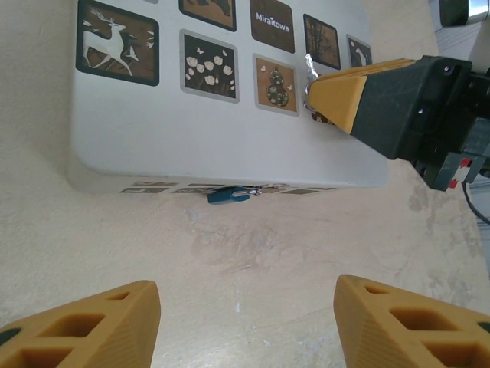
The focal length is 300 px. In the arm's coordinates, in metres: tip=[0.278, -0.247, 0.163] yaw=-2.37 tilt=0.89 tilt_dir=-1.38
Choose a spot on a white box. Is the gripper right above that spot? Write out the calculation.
White box: pixel (154, 138)
Where the gripper would land: (128, 272)
Gap right in the image ≈ -0.014 m (as if seen from straight overhead; perspective puts the point's pixel right of the landing spot)
Gap up in the image ≈ 0.068 m
Image right, in the arm's axes = (cos(yaw), sin(yaw)) = (cos(-2.37), sin(-2.37)) = (-0.717, -0.697)
Image up, in the arm's axes = (-sin(yaw), cos(yaw)) = (0.697, -0.717)
Move = gap right × image right + gap up × image up = -0.014 × (-0.717, -0.697) + 0.068 × (0.697, -0.717) = (0.057, -0.039) m
Goal = tip + move = (0.278, -0.247) + (0.057, -0.039) = (0.335, -0.286) m
Distance to move = √(0.057² + (-0.039)²) = 0.069 m
Lined up (within 0.02 m)? 0.069 ≥ 0.02, so no
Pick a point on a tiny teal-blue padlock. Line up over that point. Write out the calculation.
Tiny teal-blue padlock: pixel (228, 196)
Where the gripper would land: (128, 272)
Gap right in the image ≈ 0.061 m
Gap up in the image ≈ 0.057 m
Image right, in the arm's axes = (cos(yaw), sin(yaw)) = (cos(-2.37), sin(-2.37)) = (-0.717, -0.697)
Image up, in the arm's axes = (-sin(yaw), cos(yaw)) = (0.697, -0.717)
Move = gap right × image right + gap up × image up = 0.061 × (-0.717, -0.697) + 0.057 × (0.697, -0.717) = (-0.004, -0.083) m
Goal = tip + move = (0.278, -0.247) + (-0.004, -0.083) = (0.274, -0.330) m
Distance to move = √((-0.004)² + (-0.083)²) = 0.083 m
Lined up already (within 0.02 m)? 0.083 ≥ 0.02, so no
